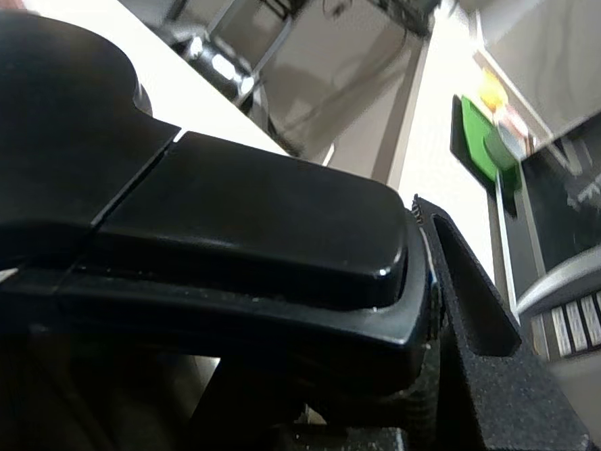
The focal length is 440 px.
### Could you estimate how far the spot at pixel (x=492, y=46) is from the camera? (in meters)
1.278 m

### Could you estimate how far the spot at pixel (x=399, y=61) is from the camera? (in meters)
1.314 m

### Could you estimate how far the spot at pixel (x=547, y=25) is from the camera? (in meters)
1.195 m

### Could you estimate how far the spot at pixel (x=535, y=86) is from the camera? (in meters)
1.303 m

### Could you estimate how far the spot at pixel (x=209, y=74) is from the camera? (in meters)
1.127 m

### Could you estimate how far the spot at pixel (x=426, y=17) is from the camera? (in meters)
1.124 m

